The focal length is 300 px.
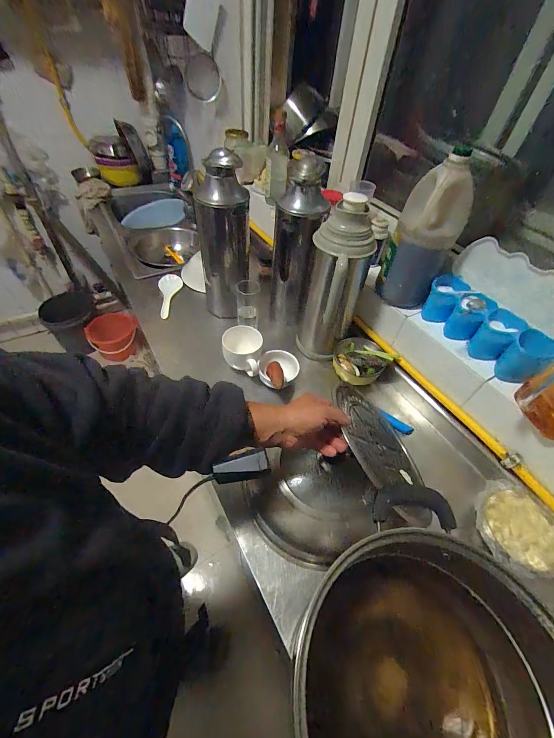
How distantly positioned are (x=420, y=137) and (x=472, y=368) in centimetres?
74.0

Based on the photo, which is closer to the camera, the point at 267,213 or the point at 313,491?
the point at 313,491

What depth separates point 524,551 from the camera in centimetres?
48.1

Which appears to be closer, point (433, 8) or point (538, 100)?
point (433, 8)

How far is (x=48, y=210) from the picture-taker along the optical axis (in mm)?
1405

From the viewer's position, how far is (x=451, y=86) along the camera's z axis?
2.564ft

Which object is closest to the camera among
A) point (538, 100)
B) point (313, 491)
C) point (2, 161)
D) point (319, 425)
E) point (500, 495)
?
point (319, 425)

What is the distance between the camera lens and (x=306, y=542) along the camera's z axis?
0.466m

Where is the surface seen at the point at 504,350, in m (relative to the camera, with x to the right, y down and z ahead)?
(0.424, -0.035, 0.568)

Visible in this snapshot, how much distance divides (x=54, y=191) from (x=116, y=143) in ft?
1.311

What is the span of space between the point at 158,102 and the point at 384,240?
1008mm

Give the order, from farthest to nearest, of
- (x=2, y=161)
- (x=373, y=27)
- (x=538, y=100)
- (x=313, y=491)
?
(x=2, y=161) → (x=538, y=100) → (x=373, y=27) → (x=313, y=491)

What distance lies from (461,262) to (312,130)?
768mm

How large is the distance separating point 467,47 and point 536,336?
0.700 m

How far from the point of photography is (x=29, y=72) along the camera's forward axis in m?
1.114

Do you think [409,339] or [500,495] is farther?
[409,339]

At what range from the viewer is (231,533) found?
1175 millimetres

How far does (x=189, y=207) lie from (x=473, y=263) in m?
1.150

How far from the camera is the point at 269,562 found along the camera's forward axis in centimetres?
49.6

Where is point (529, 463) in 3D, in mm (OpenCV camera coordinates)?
(446, 166, 537)

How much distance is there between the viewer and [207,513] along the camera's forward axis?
117.9 centimetres

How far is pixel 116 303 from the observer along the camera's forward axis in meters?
1.752

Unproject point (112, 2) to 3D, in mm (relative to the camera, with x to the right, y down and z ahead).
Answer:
(-480, -1070, 890)
